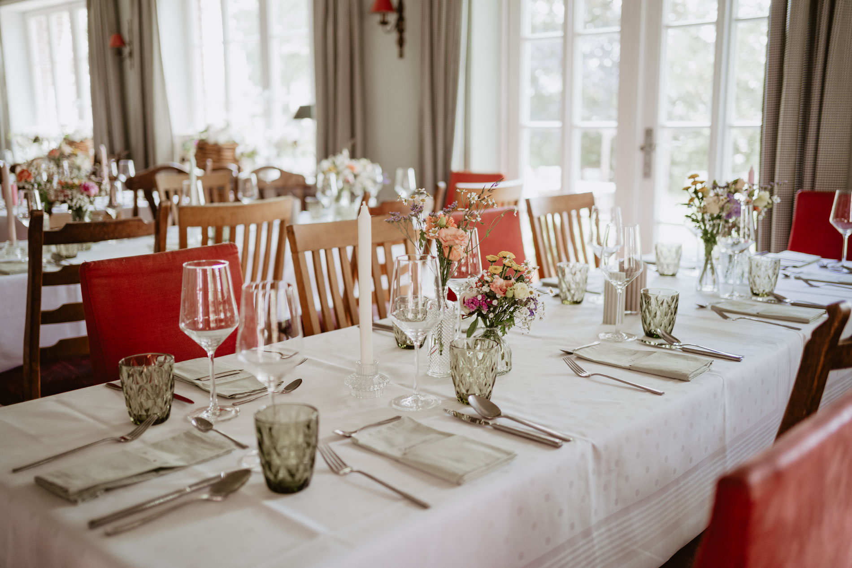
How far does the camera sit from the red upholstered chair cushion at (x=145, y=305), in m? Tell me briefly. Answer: 1.68 m, roughly.
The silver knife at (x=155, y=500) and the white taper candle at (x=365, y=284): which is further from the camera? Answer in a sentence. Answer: My answer is the white taper candle.
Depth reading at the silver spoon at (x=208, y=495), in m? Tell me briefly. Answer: Approximately 1.10 m.
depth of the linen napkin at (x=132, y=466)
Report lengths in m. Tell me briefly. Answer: Approximately 1.16 m.
